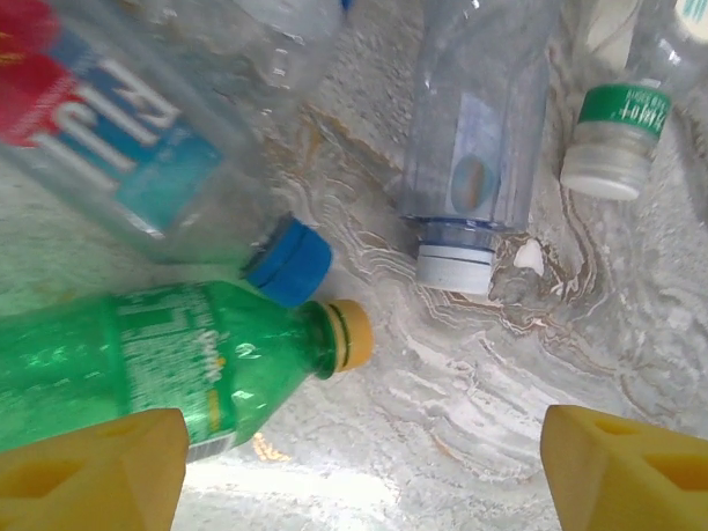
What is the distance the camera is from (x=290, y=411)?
206 millimetres

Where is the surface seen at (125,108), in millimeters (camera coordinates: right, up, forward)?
(-64, 44, 127)

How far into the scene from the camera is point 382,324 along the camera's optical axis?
0.220 meters

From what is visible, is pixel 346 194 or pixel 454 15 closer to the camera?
pixel 454 15

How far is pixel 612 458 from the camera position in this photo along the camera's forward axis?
68 millimetres

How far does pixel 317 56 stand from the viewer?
157 millimetres

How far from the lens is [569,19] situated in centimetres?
24.8

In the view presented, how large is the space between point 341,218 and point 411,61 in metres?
0.083

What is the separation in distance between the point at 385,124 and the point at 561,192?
0.113 m

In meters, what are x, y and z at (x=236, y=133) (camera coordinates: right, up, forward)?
(-0.037, 0.042, 0.144)

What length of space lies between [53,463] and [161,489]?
0.020m

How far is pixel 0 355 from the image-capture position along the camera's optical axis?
0.390 feet

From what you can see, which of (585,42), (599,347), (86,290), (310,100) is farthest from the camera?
(599,347)

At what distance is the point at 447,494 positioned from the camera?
0.239m

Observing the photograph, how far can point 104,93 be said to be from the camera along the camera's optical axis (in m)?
0.125

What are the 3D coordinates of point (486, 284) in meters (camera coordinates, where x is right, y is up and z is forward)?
(0.056, -0.008, 0.192)

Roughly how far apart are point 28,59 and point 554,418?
153mm

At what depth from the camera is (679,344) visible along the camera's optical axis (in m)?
0.297

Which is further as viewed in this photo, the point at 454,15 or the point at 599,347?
the point at 599,347

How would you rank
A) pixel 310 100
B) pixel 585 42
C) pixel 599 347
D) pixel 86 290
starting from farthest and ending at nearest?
pixel 599 347, pixel 585 42, pixel 310 100, pixel 86 290

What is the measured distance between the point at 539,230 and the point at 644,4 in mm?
115

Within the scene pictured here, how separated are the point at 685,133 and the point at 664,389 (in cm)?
16.6

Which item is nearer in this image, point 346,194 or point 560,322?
point 346,194
